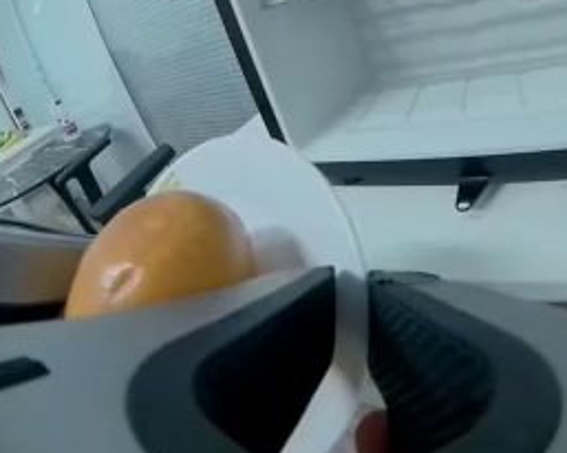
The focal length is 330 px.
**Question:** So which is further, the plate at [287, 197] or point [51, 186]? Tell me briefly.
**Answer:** Of the plate at [287, 197] and point [51, 186], the one farther from the camera is point [51, 186].

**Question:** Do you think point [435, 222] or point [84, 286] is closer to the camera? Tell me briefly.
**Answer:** Between point [435, 222] and point [84, 286], the lens is nearest to point [84, 286].

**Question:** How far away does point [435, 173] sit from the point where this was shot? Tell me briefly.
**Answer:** Point [435, 173] sits 295 mm from the camera.

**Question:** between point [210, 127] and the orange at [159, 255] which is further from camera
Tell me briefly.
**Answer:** As for point [210, 127] and the orange at [159, 255], the farther away is point [210, 127].

